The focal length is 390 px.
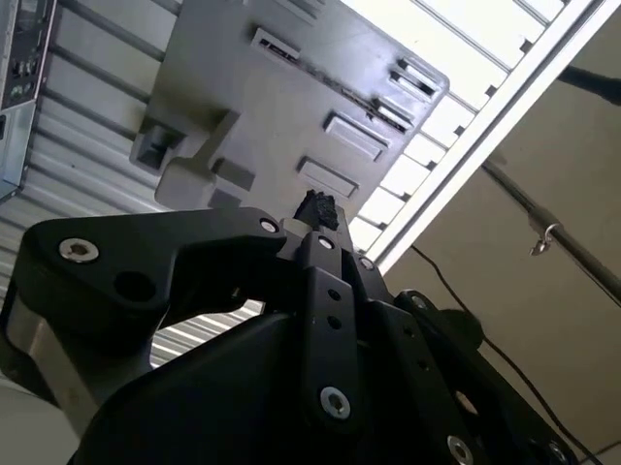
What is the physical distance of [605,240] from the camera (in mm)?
1376

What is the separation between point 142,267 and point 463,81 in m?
0.329

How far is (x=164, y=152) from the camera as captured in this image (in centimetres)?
33.8

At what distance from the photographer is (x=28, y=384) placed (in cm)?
7.6

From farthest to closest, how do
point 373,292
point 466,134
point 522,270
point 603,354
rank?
point 603,354
point 522,270
point 466,134
point 373,292

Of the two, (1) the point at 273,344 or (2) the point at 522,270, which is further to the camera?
(2) the point at 522,270

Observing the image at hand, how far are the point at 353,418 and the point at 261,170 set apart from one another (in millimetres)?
317

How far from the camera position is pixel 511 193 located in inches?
23.09

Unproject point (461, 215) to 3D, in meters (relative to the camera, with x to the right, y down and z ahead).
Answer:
(0.525, -0.056, 1.322)

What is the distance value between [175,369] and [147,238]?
30mm

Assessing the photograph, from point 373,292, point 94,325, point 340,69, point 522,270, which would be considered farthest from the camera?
point 522,270

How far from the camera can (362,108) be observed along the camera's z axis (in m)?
0.329

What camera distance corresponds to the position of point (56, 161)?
0.365m

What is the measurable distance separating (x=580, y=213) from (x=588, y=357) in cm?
83.6

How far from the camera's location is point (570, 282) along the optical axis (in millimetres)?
1489

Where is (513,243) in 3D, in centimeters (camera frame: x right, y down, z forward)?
(74.3, 4.4, 138.8)

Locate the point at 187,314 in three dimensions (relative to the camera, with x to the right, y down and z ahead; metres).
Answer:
(-0.030, 0.020, 0.095)

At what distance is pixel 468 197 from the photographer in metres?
1.284

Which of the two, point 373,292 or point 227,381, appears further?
point 373,292

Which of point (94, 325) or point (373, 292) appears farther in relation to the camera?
point (373, 292)

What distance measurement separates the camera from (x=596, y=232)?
135.8 cm

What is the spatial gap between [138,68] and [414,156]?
0.841 feet

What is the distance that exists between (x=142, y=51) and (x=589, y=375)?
224.6 cm
